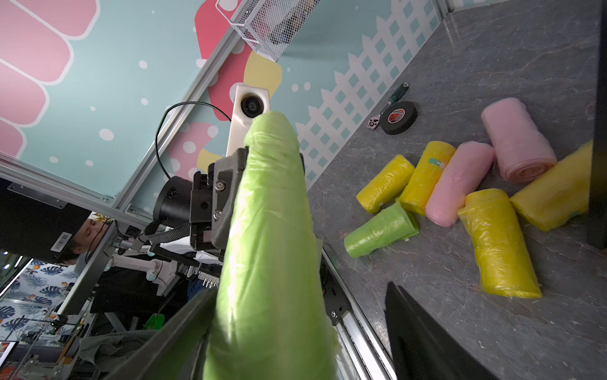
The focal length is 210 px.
- If a robot cleared objects in order of distance from the camera, farthest first, would the yellow roll near [390, 181] be cleared before the pink roll near [525, 156]?
- yes
- Is it true or false that the green roll near [393, 224] lies on the side of the pink roll near [525, 156] opposite the right?
- true
- Is `depth(the yellow roll near [390, 181]) - depth(the pink roll near [525, 156])` positive or negative?
- positive
- If a spotlight sweeping sideways lit the pink roll near [525, 156] first and then the green roll near [393, 224], which way was it moving, right or left?
- left
